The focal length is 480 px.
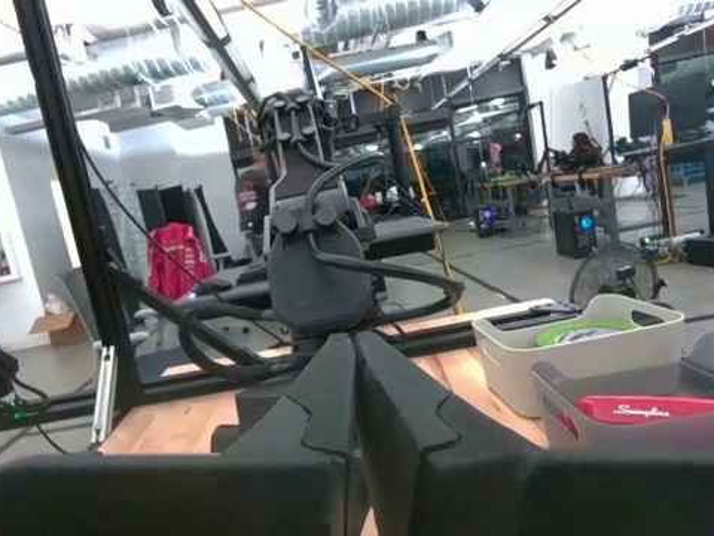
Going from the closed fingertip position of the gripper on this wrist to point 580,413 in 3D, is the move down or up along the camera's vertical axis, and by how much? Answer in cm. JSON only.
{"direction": "down", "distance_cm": 9.4}

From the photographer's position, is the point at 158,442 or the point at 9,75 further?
the point at 9,75

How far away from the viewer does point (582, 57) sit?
5.435 m

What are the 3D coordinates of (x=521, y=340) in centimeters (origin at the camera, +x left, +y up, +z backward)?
(-20.7, -9.2, -63.7)

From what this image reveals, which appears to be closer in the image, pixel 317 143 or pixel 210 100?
pixel 317 143

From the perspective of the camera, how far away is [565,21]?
5406 millimetres

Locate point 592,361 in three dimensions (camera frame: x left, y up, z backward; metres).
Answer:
(-0.239, -0.095, -0.518)

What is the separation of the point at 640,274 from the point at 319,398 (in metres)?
3.124

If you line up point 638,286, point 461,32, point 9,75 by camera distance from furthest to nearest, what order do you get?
point 461,32 > point 9,75 > point 638,286

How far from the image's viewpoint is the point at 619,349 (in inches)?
20.52

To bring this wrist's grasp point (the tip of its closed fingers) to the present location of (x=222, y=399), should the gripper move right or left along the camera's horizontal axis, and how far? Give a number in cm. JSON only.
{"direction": "left", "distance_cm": 20.6}

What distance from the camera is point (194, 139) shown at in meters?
4.949

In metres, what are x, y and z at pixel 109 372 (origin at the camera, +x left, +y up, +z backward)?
(0.382, -0.162, -0.709)

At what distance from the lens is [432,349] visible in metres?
0.782

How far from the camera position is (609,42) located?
5405mm

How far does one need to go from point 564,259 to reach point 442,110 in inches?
83.39

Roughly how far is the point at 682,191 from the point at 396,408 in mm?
5958

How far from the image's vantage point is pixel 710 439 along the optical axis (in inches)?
13.99

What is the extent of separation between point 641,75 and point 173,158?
16.078 ft

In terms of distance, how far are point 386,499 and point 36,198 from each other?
19.407 feet

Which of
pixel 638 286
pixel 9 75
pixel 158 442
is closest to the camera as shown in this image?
pixel 158 442

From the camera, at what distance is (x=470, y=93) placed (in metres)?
5.621

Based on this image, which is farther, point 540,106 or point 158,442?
point 540,106

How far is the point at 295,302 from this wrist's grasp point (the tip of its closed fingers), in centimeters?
20.9

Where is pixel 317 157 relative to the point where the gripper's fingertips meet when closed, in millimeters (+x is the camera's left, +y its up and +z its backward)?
(36, 120, -328)

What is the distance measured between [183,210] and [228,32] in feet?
6.209

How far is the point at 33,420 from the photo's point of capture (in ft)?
2.433
